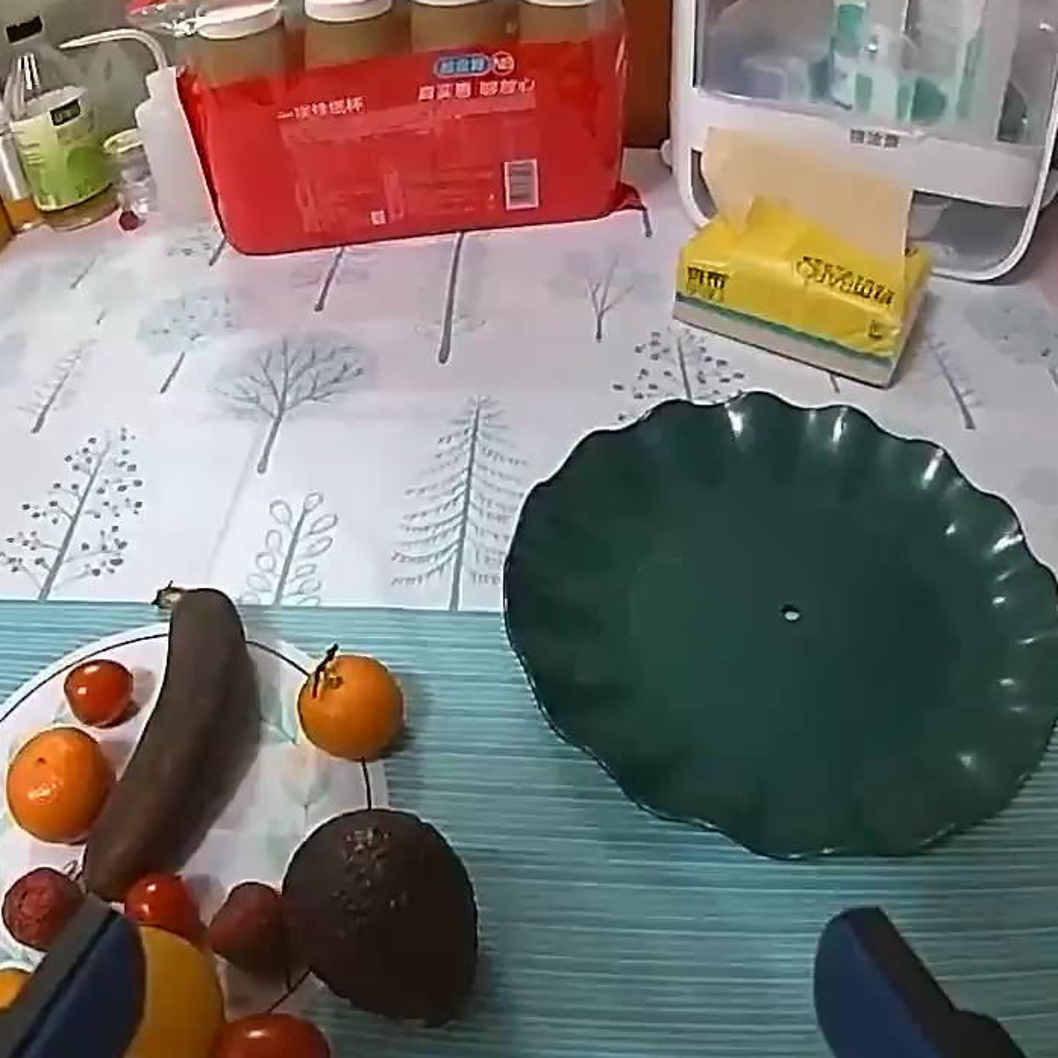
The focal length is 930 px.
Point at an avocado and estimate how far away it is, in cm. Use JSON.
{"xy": [379, 899], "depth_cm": 26.4}
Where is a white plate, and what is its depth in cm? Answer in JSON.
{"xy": [294, 782], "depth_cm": 35.0}
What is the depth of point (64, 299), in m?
0.601
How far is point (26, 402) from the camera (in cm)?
52.3
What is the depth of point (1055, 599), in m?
0.338
